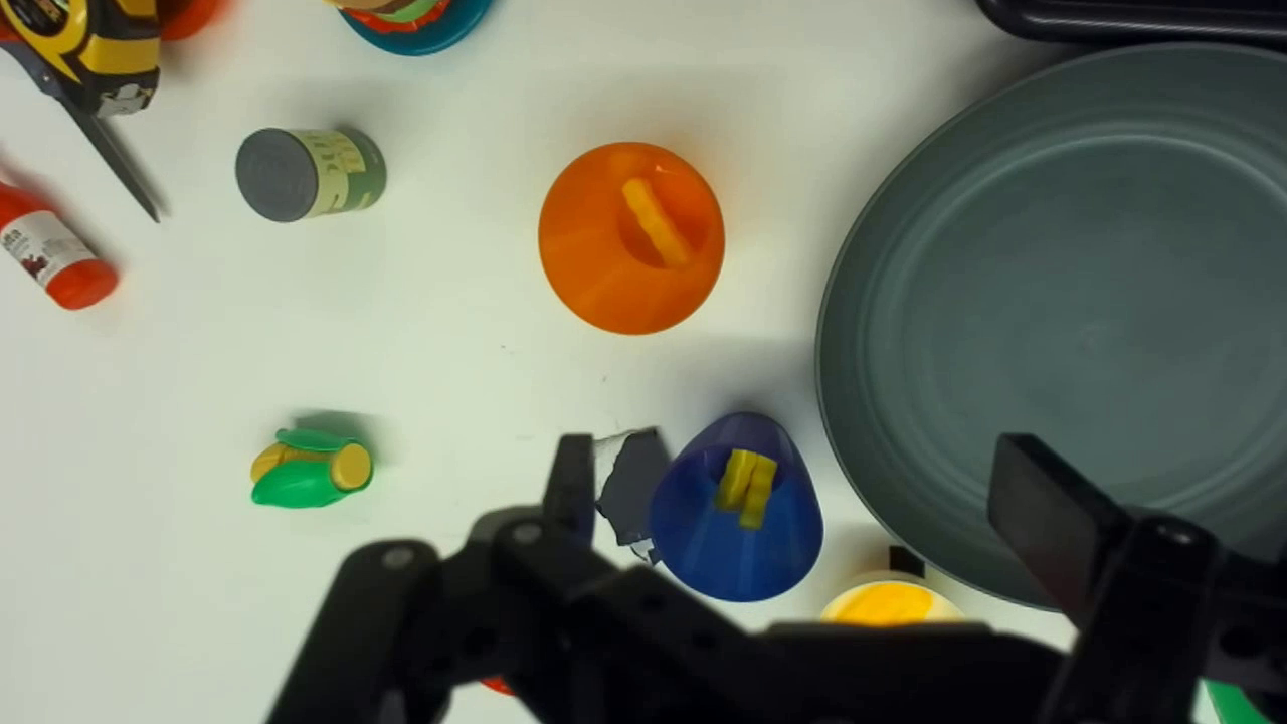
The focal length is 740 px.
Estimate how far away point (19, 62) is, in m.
0.417
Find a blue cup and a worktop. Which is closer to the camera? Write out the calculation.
Blue cup: pixel (739, 556), depth ≈ 36.1 cm
Worktop: pixel (451, 333), depth ≈ 42.1 cm
Depths: 36.1 < 42.1
Answer: blue cup
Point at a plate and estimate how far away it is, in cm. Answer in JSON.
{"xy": [1086, 323], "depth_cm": 34.5}
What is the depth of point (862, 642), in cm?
9.4
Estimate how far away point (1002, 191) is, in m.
0.336
